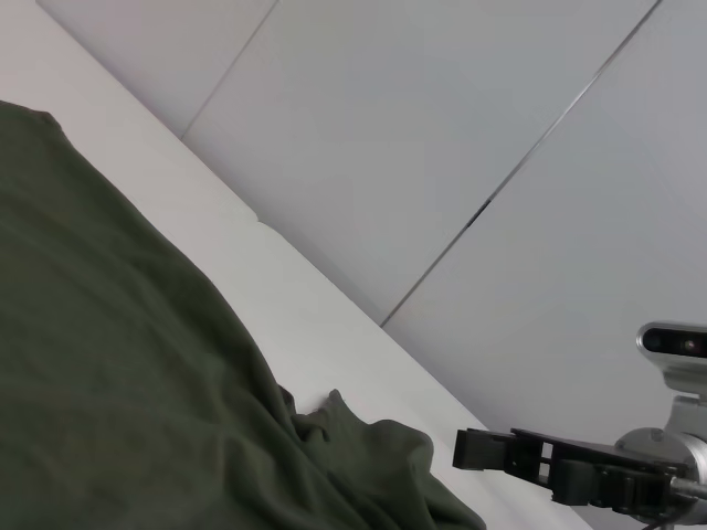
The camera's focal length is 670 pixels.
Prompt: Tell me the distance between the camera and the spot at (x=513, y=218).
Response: about 820 mm

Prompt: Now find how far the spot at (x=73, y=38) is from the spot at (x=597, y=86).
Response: about 738 mm

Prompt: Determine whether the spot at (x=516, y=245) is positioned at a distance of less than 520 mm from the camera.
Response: no

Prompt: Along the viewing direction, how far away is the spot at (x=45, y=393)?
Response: about 308 mm

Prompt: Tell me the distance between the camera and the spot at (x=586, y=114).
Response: about 791 mm

